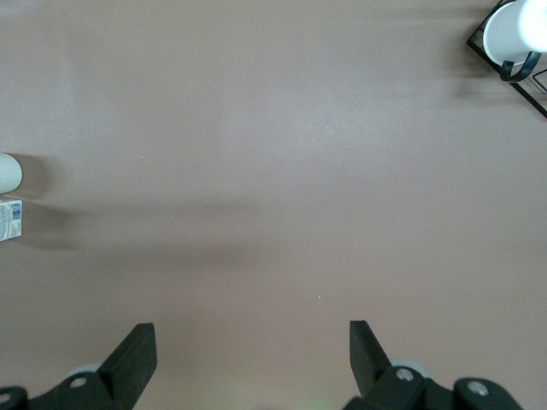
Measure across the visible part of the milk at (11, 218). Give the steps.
Real size: about 7.5 cm
Edges: (11, 200), (11, 238)
Size in the image = 238 - 200 = 38 px
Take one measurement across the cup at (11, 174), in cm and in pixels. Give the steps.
Real size: about 6.7 cm
Edges: (11, 155), (11, 191)
Size in the image = 191 - 155 = 36 px
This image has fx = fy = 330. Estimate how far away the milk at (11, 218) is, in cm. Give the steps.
Distance = focal length * real size / size in the image = 330 * 7.5 / 38 = 65.1 cm
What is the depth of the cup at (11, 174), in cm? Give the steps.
Distance = focal length * real size / size in the image = 330 * 6.7 / 36 = 61.4 cm
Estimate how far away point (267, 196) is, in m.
0.635
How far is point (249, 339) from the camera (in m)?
0.677
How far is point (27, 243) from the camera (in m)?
0.651
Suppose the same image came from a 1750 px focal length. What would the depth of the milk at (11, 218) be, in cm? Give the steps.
Distance = focal length * real size / size in the image = 1750 * 7.5 / 38 = 345.4 cm
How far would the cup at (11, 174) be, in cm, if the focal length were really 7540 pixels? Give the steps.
Distance = focal length * real size / size in the image = 7540 * 6.7 / 36 = 1403.3 cm
